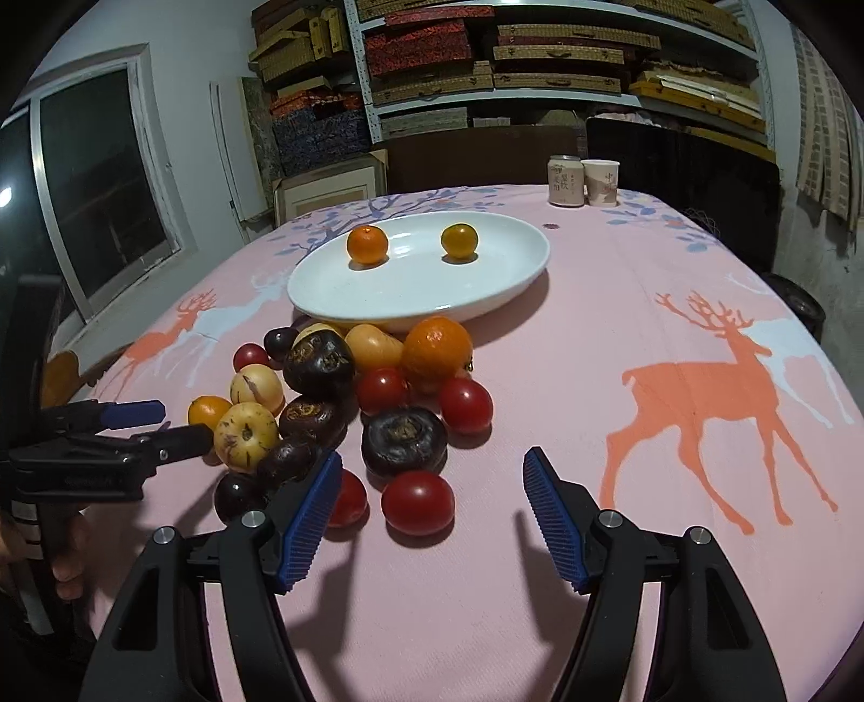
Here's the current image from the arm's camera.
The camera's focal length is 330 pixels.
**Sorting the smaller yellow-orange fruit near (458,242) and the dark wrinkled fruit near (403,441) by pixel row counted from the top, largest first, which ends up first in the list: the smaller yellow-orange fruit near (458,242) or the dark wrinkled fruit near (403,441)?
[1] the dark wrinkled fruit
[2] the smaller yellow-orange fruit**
1

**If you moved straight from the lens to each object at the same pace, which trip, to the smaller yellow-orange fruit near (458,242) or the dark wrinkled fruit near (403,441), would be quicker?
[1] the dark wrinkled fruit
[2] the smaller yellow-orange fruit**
1

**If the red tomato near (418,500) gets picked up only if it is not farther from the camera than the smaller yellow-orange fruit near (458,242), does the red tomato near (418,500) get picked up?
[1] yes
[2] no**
1

